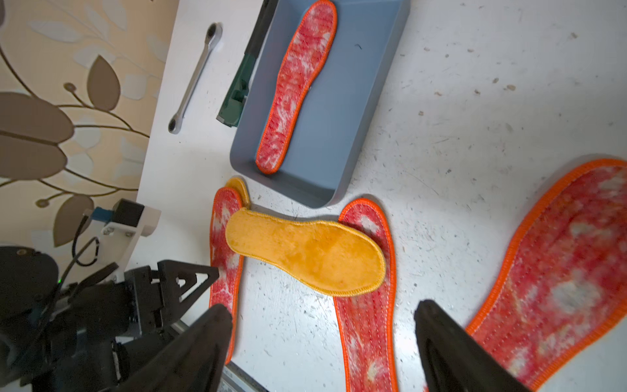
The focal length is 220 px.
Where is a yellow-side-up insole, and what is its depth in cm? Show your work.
Position in the image: (321, 251)
Endpoints: (295, 277), (317, 220)
Size in pixels = √((317 - 295)² + (277 - 220)²) = 61 px
Actual size ≈ 7.2 cm
Distance = focal length × actual size / size in pixels = 220 × 7.2 / 61 = 26.0 cm
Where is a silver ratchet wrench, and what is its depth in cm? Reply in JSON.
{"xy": [214, 31], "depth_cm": 43.9}
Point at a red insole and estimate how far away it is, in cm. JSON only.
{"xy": [312, 40], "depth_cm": 31.1}
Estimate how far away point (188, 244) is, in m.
0.406
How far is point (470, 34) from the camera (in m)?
0.225
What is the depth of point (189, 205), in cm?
42.0
